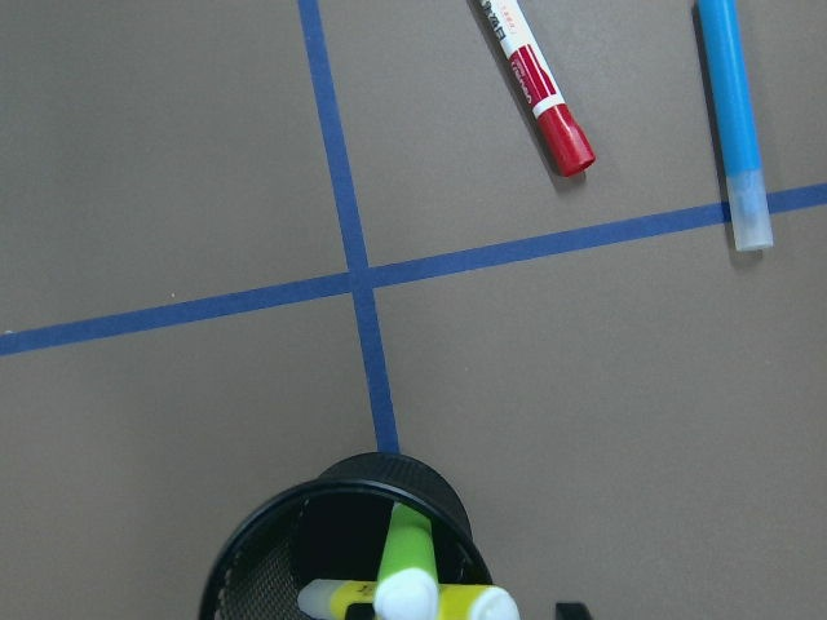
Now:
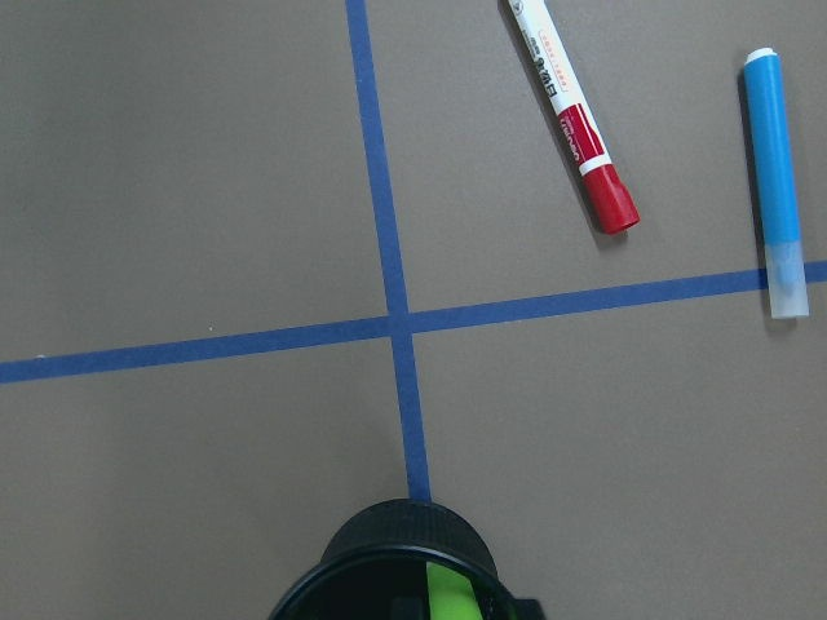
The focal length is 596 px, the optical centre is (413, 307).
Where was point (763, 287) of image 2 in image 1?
[726, 220]
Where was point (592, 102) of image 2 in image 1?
[542, 42]
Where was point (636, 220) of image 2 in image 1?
[592, 159]
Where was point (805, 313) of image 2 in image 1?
[769, 243]
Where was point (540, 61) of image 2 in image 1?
[488, 4]
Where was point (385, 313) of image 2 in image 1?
[345, 269]
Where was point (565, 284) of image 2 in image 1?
[524, 230]
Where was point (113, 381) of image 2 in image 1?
[79, 353]
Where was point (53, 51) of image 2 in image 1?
[4, 31]
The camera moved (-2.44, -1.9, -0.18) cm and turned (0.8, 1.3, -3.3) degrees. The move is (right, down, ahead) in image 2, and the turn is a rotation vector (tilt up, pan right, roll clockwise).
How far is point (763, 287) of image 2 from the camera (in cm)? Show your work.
Match in image 1: (726, 220)
Lens distortion: small
Corrected for the turn = (726, 220) rotated by (-0.8, -1.3, 3.3) degrees = (713, 247)
Disparity in x = 713 - 763 = -50 px
Pixels from centre = 713 - 413 = 300 px
Depth = (focal length * move right - pixels from centre * move ahead) / disparity = (596 * (-2.44) - 300 * (-0.18)) / (-50) = (-1454.24 - (-54)) / (-50) = -1400.24 / (-50) = 28.0 cm
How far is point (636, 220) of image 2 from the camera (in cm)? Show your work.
Match in image 1: (592, 159)
Lens distortion: small
Corrected for the turn = (592, 159) rotated by (-0.8, -1.3, 3.3) degrees = (585, 179)
Disparity in x = 585 - 636 = -51 px
Pixels from centre = 585 - 413 = 172 px
Depth = (focal length * move right - pixels from centre * move ahead) / disparity = (596 * (-2.44) - 172 * (-0.18)) / (-51) = (-1454.24 - (-30.96)) / (-51) = -1423.28 / (-51) = 27.9 cm
